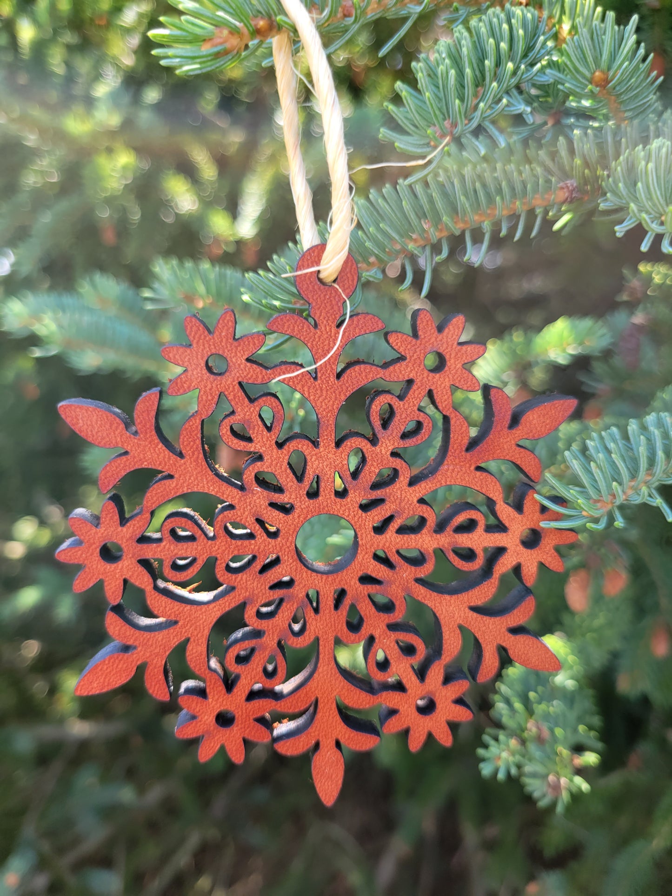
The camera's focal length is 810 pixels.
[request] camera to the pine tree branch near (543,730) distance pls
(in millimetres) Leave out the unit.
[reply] 157
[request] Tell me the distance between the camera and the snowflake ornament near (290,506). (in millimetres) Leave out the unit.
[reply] 144
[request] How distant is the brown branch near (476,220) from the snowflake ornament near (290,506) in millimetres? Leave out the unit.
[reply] 64
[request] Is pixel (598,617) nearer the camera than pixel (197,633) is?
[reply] Nope
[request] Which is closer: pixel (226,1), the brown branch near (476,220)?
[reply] pixel (226,1)
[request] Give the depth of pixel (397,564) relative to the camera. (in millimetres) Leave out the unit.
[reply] 146
